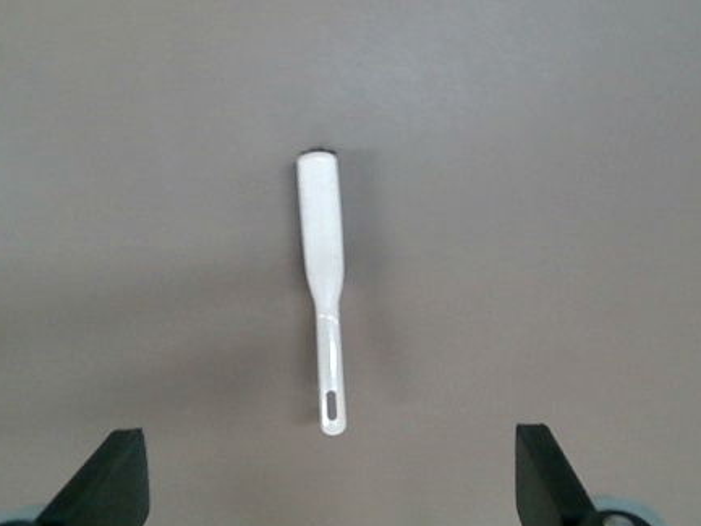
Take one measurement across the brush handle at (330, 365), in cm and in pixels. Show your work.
Real size ≈ 11.6 cm
Edge pixels: (328, 312), (333, 434)
Apparent size = √((333 - 328)² + (434 - 312)²) = 122 px
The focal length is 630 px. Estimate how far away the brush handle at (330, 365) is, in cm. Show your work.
Distance from the camera = focal length × real size / apparent size = 630 × 11.6 / 122 = 59.9 cm
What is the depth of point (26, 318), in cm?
66.3
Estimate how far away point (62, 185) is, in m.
0.65
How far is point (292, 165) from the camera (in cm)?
66.1
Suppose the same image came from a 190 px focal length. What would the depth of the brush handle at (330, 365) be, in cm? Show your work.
Distance from the camera = focal length × real size / apparent size = 190 × 11.6 / 122 = 18.1 cm
